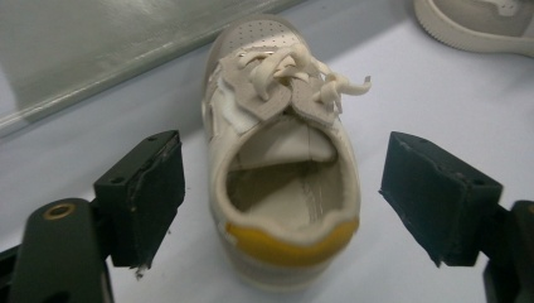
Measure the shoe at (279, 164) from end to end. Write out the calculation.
Physical span: about 14.9 cm
Opposite edges: (270, 287), (291, 26)
Span in the image = sqrt((291 - 270)^2 + (287 - 26)^2) = 262 px
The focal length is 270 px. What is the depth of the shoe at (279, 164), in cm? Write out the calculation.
Distance = focal length * physical span / span in the image = 270 * 14.9 / 262 = 15.4 cm
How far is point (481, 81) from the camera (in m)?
0.217
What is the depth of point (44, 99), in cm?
16.7
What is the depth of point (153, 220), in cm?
8.1
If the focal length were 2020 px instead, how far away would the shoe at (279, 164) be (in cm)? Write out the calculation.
Distance = focal length * physical span / span in the image = 2020 * 14.9 / 262 = 114.9 cm
